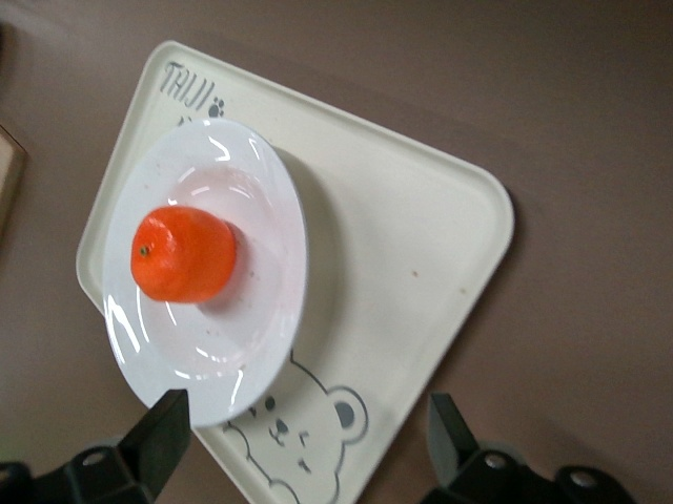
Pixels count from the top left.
Q1. Report the horizontal and vertical correction that brings the gripper in line with the orange located at (183, 249). Round it. Tell me briefly.
A1. Shift 9 centimeters left and 5 centimeters up.

Q2. How far in front of the tool tip does the plate located at (221, 349) sit along the approach axis, ignoring sideways offset? Round it. Tell me briefly.
A2. I'd say 14 centimeters.

Q3. Would the gripper have to move left or right to meet the plate located at (221, 349)? Tell me briefly.
A3. Left, judging by the image.

Q4. What's the approach distance from the fingertips to the orange located at (183, 249)? Round it. Tell me briefly.
A4. Still 11 centimeters.

